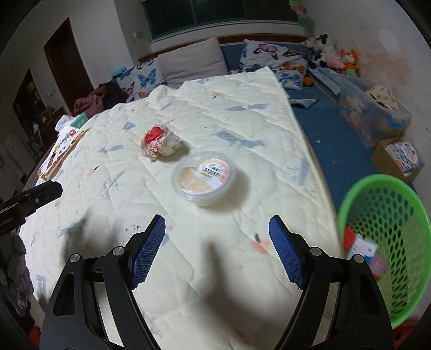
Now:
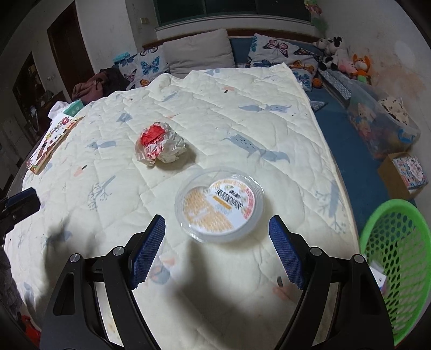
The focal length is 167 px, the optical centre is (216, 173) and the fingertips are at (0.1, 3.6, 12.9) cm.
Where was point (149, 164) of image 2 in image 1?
[152, 158]
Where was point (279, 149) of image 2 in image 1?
[256, 138]
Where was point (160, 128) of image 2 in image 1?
[160, 129]
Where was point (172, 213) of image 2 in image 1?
[170, 192]
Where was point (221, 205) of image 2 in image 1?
[205, 176]
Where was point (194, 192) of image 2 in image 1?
[186, 171]
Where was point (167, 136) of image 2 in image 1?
[166, 134]
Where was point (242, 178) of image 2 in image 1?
[221, 157]
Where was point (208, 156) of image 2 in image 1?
[198, 149]
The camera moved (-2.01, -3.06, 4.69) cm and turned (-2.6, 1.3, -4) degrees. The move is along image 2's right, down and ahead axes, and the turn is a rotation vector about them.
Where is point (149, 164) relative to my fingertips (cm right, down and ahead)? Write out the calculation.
In image 1: (152, 158)
Lens distortion: too large to triangulate
Estimated depth: about 20.1 cm
Right of the camera: about -8.7 cm
Down from the camera: about -1.1 cm
Offset = (right, down, depth) - fingertips = (-8.7, -1.1, 20.1) - (0.1, 3.6, 12.9) = (-8.8, -4.7, 7.2) cm
Between the fingers? no
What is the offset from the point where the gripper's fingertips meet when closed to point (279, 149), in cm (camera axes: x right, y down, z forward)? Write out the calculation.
In image 1: (256, 138)
Lens distortion: too large to triangulate
Estimated depth: about 20.0 cm
Right of the camera: about 7.9 cm
Down from the camera: about -3.0 cm
Offset = (right, down, depth) - fingertips = (7.9, -3.0, 20.0) - (0.1, 3.6, 12.9) = (7.8, -6.6, 7.1) cm
Between the fingers? no
